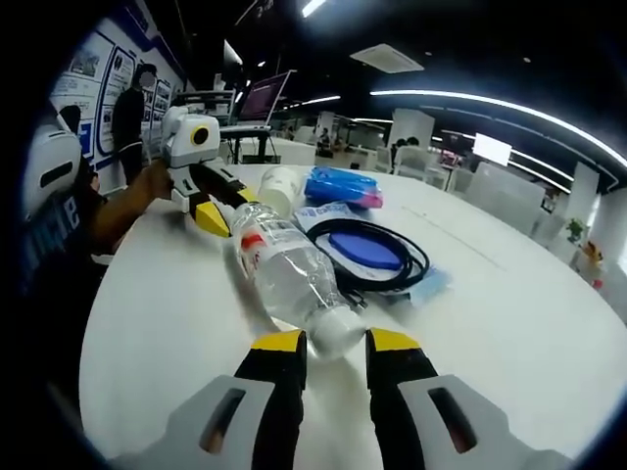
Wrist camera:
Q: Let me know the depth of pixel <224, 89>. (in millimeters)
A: 3242
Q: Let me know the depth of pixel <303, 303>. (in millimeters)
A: 120
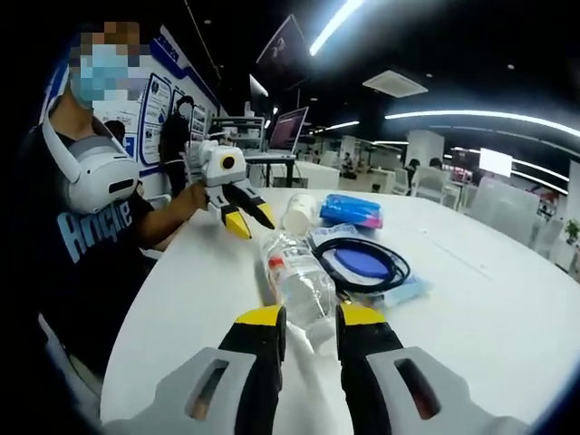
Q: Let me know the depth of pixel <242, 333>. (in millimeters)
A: 71
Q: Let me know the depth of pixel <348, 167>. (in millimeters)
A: 5292
